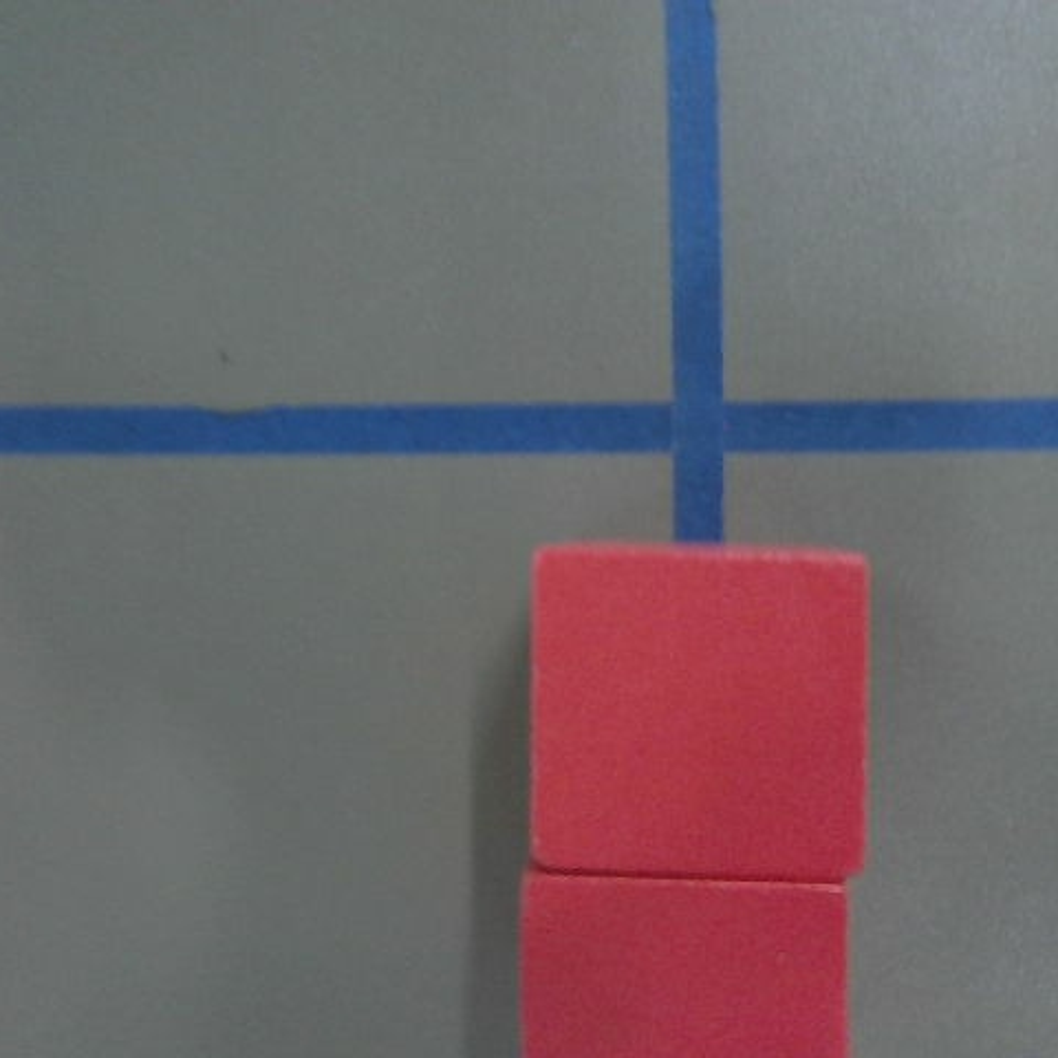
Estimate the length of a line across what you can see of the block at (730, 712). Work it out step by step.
Physical size ≈ 5.0 cm
Endpoints: (534, 710), (865, 715)
Size in the image = sqrt((865 - 534)^2 + (715 - 710)^2) = 331 px
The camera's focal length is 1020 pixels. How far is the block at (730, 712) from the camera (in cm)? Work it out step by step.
Distance from the camera = focal length * physical size / size in the image = 1020 * 5.0 / 331 = 15.4 cm
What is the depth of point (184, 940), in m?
0.214
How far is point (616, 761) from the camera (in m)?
0.157
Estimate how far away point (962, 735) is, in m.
0.200
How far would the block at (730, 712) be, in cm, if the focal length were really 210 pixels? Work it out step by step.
Distance from the camera = focal length * physical size / size in the image = 210 * 5.0 / 331 = 3.2 cm
